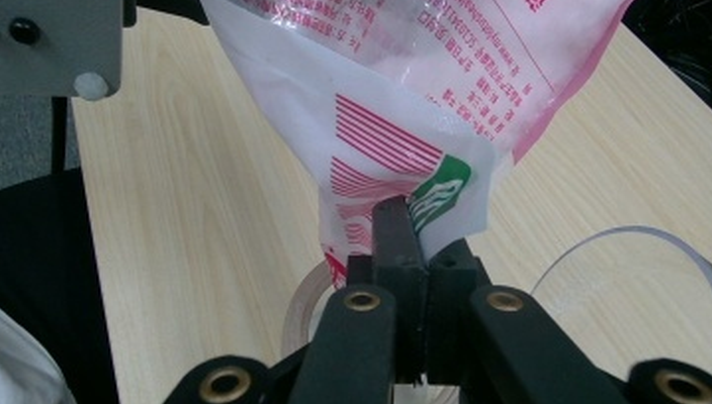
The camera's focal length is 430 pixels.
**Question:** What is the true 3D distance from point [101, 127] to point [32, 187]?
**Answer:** 11.1 centimeters

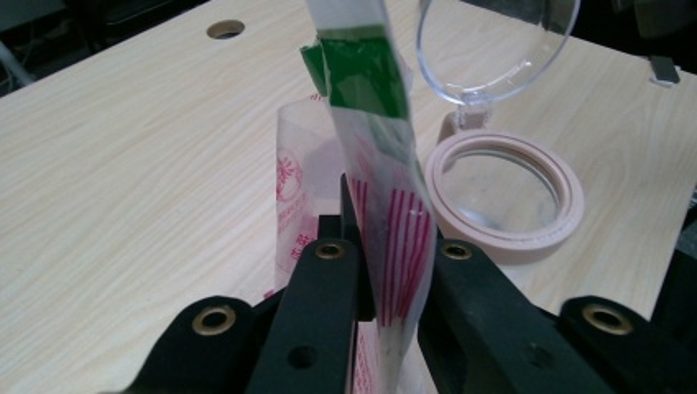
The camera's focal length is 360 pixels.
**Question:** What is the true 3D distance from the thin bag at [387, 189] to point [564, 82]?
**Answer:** 39.5 centimeters

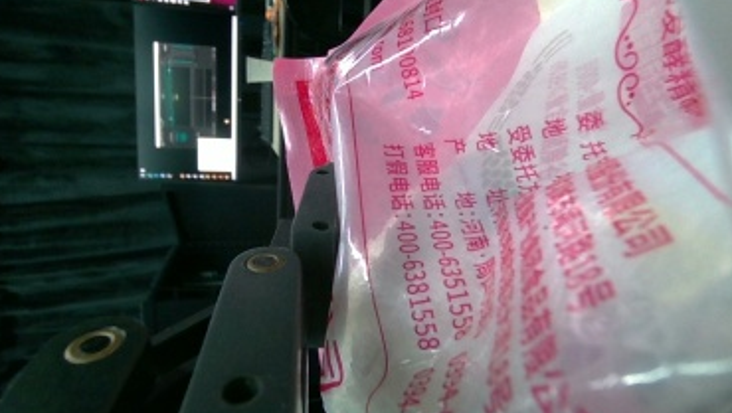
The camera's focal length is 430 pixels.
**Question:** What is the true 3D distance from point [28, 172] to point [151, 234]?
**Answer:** 64.5 centimeters

